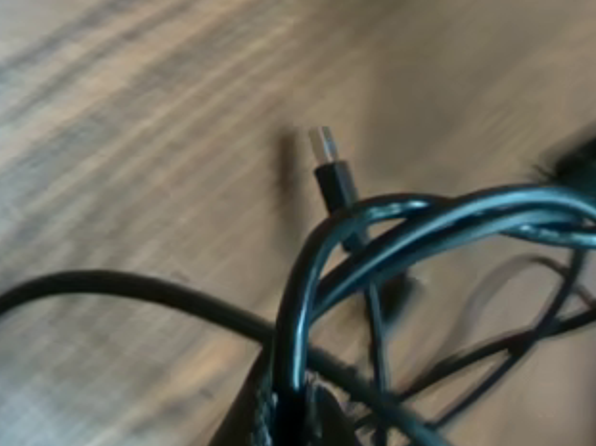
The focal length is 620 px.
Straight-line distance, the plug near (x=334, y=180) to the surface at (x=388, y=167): 5.0 cm.
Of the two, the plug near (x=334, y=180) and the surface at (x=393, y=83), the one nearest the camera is the plug near (x=334, y=180).
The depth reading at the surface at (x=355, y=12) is 23.0 cm.
